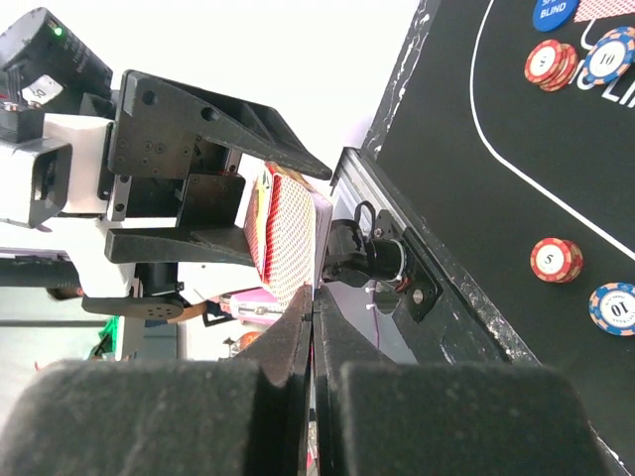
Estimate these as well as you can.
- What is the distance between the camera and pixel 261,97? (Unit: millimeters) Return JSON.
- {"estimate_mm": 704}
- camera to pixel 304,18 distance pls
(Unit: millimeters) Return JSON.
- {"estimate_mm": 637}
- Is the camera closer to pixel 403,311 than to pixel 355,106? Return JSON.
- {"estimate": true}
